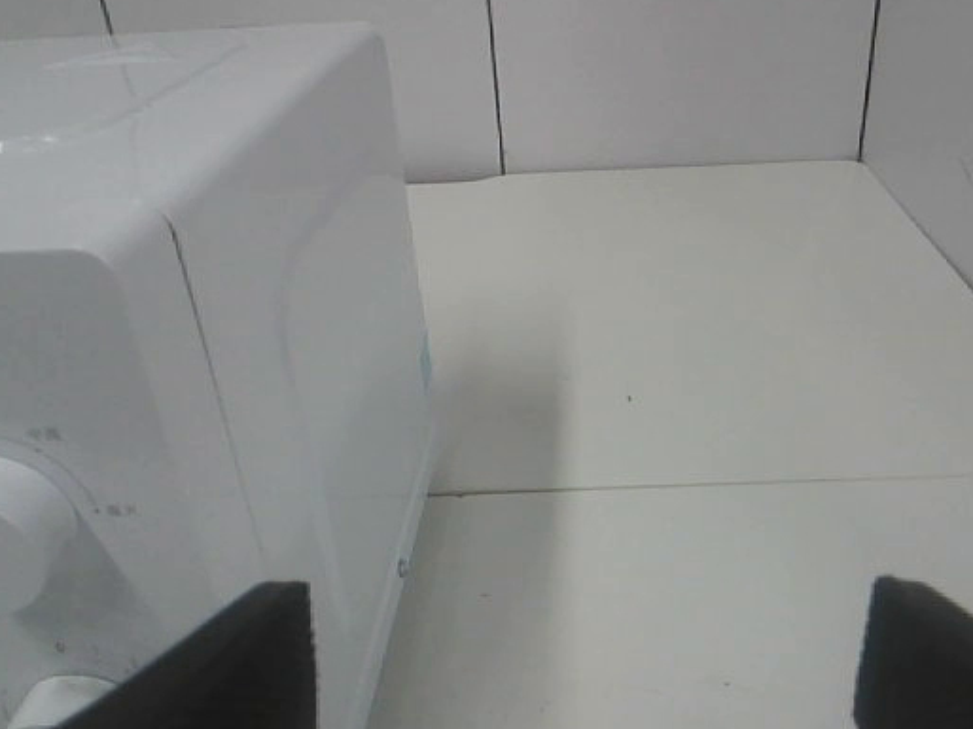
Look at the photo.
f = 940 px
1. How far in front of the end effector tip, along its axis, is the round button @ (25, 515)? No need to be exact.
10 centimetres in the pointing direction.
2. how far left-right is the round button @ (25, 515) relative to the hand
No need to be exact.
For the round button @ (25, 515): 13 centimetres left.
